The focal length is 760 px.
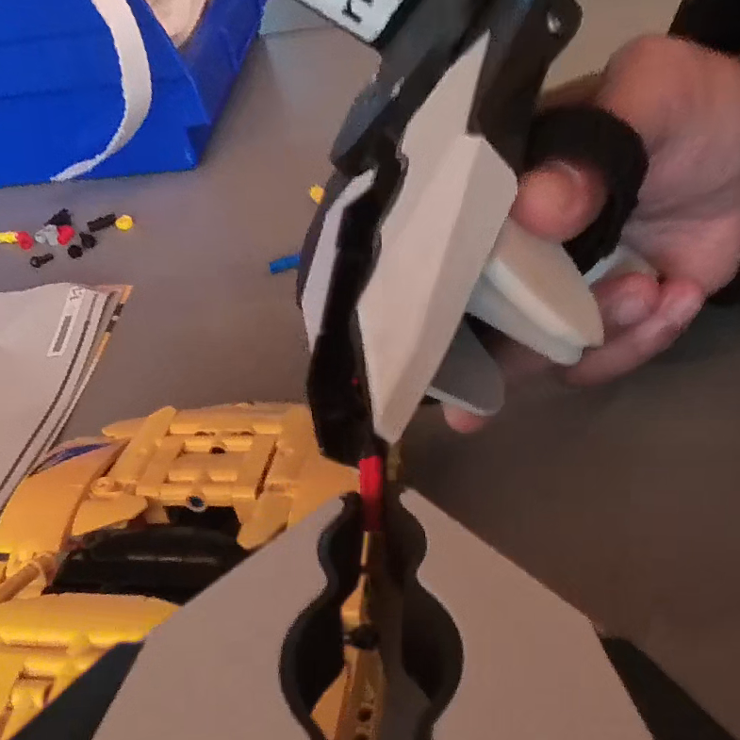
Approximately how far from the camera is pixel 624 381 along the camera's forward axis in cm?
30.1

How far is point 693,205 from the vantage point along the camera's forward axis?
245mm

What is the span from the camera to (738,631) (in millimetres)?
213

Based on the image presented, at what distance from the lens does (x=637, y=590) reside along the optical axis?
0.751 ft

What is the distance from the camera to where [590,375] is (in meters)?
0.26

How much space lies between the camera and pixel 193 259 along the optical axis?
420mm

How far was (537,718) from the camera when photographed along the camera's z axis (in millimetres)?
77
